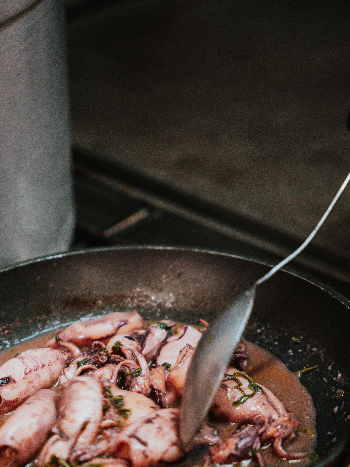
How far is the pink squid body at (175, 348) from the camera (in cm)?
87.3
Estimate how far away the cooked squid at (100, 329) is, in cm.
89.5
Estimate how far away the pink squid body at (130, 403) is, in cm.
81.9
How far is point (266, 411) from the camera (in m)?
0.820
